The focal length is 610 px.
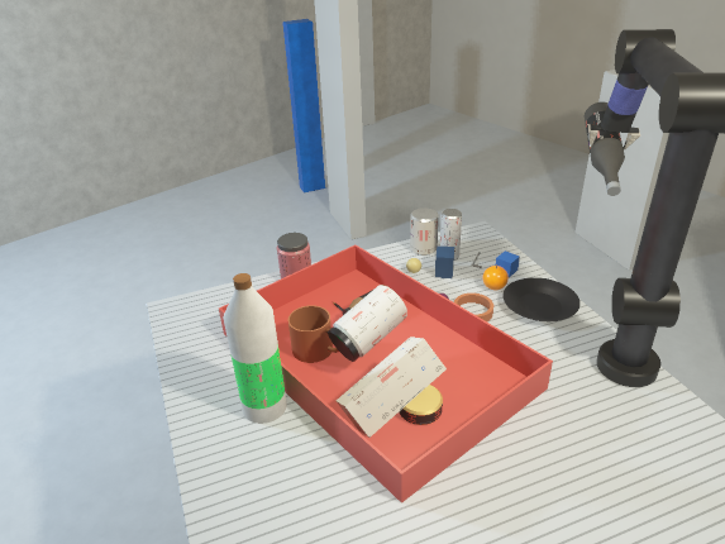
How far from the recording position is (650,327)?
1.165 meters

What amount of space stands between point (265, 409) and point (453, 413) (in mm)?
362

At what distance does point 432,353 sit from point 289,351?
14.33 inches

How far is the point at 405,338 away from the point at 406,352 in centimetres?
25.1

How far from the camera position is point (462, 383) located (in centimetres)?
124.2

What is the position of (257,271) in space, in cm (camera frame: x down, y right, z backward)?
(-0.2, -50.6, -293.3)

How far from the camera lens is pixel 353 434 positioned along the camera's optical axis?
106.1 cm

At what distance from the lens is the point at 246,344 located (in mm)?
1065

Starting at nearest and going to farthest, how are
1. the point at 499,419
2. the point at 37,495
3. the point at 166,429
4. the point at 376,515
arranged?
the point at 376,515, the point at 499,419, the point at 37,495, the point at 166,429

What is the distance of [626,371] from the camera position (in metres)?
1.211

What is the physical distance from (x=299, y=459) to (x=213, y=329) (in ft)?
1.473

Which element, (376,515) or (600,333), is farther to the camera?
(600,333)

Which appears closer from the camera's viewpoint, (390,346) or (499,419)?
(499,419)

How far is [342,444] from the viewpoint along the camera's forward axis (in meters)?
1.118

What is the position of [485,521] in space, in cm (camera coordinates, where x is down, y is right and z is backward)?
(40.3, 19.8, -98.5)

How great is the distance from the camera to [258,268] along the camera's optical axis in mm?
2951

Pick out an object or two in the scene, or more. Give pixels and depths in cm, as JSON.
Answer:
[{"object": "box", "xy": [391, 385], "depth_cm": 110.2}, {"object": "bottle", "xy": [605, 149], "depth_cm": 147.6}, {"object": "can", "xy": [424, 408], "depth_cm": 114.4}]

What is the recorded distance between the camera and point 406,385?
43.69 inches
